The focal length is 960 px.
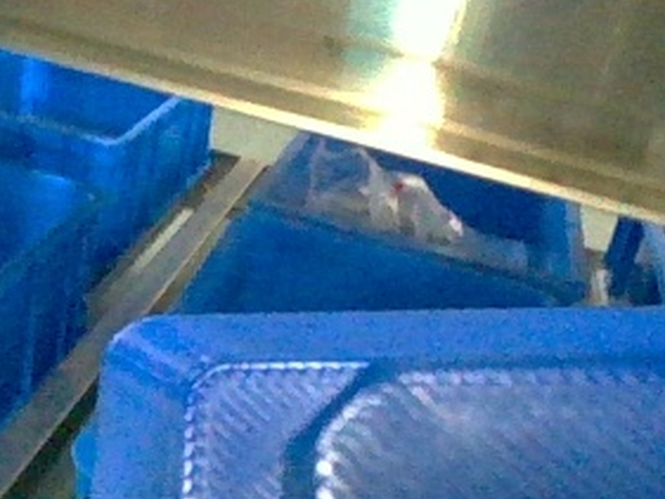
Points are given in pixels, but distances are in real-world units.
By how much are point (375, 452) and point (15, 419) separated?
0.810 m

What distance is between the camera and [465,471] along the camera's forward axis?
6.6 cm

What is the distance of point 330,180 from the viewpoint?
1113 mm

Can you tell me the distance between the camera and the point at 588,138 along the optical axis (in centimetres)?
29.6

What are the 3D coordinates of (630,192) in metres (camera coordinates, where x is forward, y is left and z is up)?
(0.305, -0.094, 0.018)

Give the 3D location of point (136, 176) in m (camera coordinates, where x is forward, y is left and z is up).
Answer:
(1.088, 0.225, 0.084)

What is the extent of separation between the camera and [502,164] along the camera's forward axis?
30.8 centimetres

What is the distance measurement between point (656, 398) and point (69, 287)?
86.4 cm

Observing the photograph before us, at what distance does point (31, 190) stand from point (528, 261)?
0.613 metres

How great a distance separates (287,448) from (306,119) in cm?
24.9

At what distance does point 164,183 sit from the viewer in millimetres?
1200

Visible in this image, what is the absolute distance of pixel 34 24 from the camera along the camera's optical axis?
315 mm

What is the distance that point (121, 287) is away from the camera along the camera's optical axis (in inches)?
42.11

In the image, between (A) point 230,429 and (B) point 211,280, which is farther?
(B) point 211,280

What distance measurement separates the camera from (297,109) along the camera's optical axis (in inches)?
12.18

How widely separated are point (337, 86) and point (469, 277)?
637 millimetres

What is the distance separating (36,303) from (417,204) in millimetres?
546

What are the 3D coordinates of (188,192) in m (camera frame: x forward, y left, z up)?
(1.308, 0.199, 0.078)

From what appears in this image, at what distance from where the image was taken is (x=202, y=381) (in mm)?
70

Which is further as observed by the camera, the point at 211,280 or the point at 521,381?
the point at 211,280
